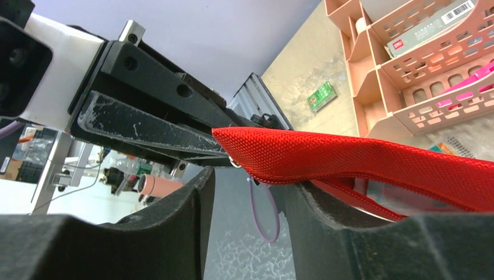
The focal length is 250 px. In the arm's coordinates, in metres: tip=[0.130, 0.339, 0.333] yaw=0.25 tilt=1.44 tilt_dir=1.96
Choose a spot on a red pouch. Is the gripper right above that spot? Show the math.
Red pouch: at (285, 157)
Where the gripper would land: (423, 228)
Offset right in the picture: about 0.042 m (as if seen from straight overhead; perspective puts the point's pixel left of the landing spot)
Offset up in the picture: about -0.012 m (as if seen from straight overhead; perspective puts the point's pixel above the landing spot)
Picture right, in the arm's axes = (cos(yaw), sin(yaw)) = (cos(0.25), sin(0.25)) = (0.969, 0.247)
Picture up, in the arm's axes = (-sin(yaw), cos(yaw)) = (-0.247, 0.969)
Move = offset right * picture right + offset up * picture up = 0.042 * (0.969, 0.247) + (-0.012) * (-0.247, 0.969) = (0.044, -0.001) m
Target = tip + move = (0.130, 0.339) + (0.044, -0.001) = (0.174, 0.338) m
Distance to move = sqrt(0.044^2 + (-0.001)^2) = 0.044 m
Lined up (within 0.02 m)? 0.044 >= 0.02, so no
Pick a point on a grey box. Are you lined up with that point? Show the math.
Grey box: at (453, 13)
Where the gripper would land: (423, 228)
Offset right in the picture: about 0.128 m
Offset up in the picture: about 0.255 m
Picture right, in the arm's axes = (cos(yaw), sin(yaw)) = (cos(0.25), sin(0.25)) = (0.969, 0.247)
Picture up, in the arm's axes = (-sin(yaw), cos(yaw)) = (-0.247, 0.969)
Move = offset right * picture right + offset up * picture up = 0.128 * (0.969, 0.247) + 0.255 * (-0.247, 0.969) = (0.061, 0.279) m
Target = tip + move = (0.130, 0.339) + (0.061, 0.279) = (0.191, 0.618) m
Distance to move = sqrt(0.061^2 + 0.279^2) = 0.286 m
Lined up (within 0.02 m)? 0.286 >= 0.02, so no
